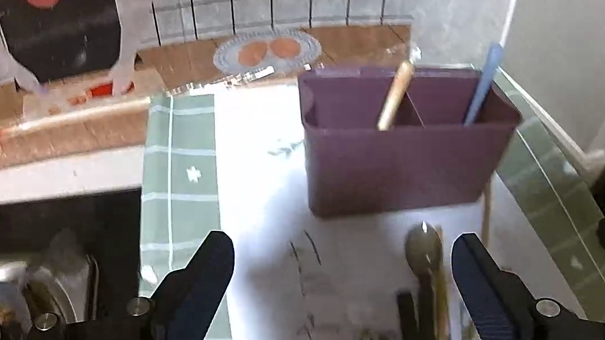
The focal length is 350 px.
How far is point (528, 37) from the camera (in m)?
0.385
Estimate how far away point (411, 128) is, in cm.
25.6
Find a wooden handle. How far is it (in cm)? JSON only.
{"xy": [404, 74], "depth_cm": 30.5}
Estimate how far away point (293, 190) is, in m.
0.333
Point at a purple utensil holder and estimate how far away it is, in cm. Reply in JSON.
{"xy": [426, 160], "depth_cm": 28.1}
